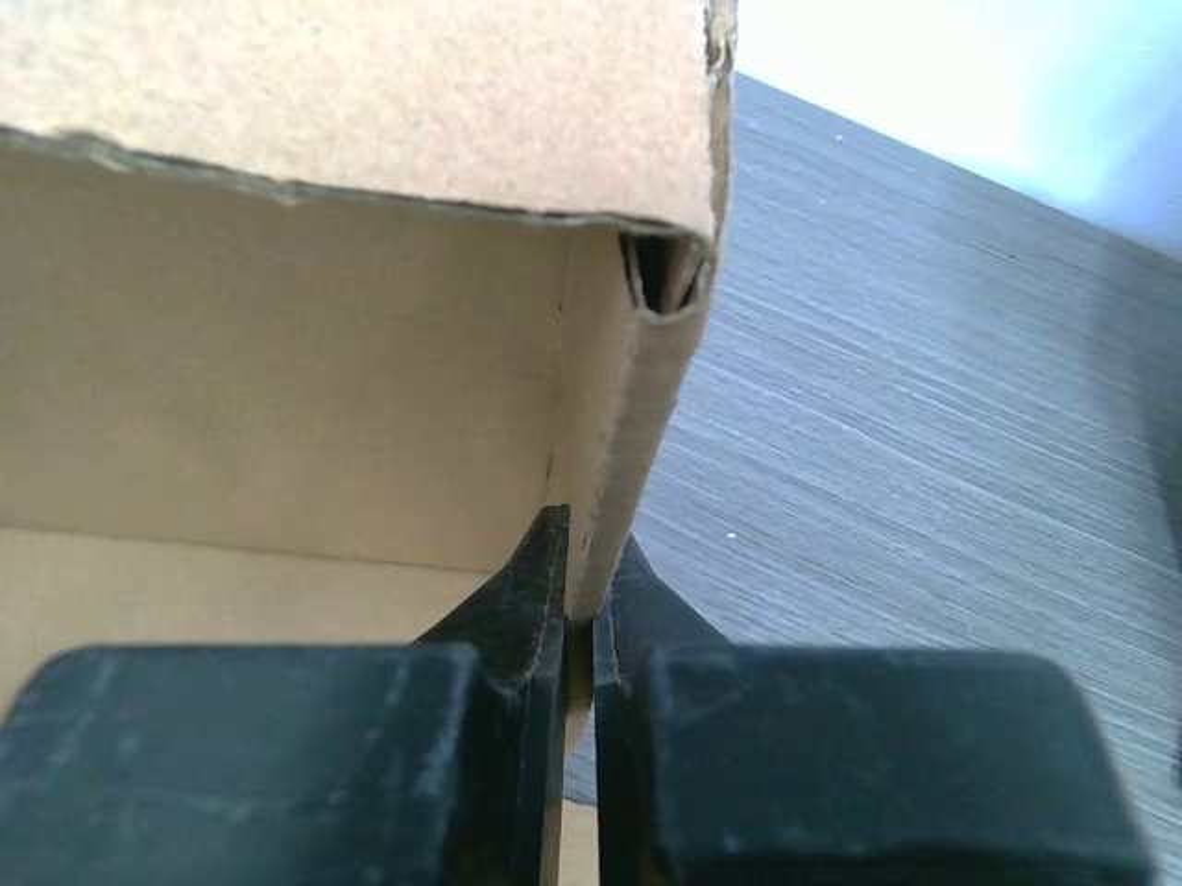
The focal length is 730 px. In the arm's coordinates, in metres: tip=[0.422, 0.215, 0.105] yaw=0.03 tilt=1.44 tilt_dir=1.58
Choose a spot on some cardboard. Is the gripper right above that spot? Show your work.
Cardboard: at (359, 268)
Where the gripper would land: (534, 650)
Gap right in the image ≈ -0.051 m
Gap up in the image ≈ 0.046 m
Image right, in the arm's axes = (cos(yaw), sin(yaw)) = (cos(0.03), sin(0.03)) = (1.000, 0.030)
Image up, in the arm's axes = (-sin(yaw), cos(yaw)) = (-0.030, 1.000)
Move = gap right * image right + gap up * image up = -0.051 * (1.000, 0.030) + 0.046 * (-0.030, 1.000) = (-0.052, 0.044) m
New position = tip + move = (0.422, 0.215) + (-0.052, 0.044) = (0.370, 0.259) m
Length of the move = sqrt((-0.052)^2 + 0.044^2) = 0.068 m
Lined up (within 0.02 m)? 0.068 >= 0.02, so no
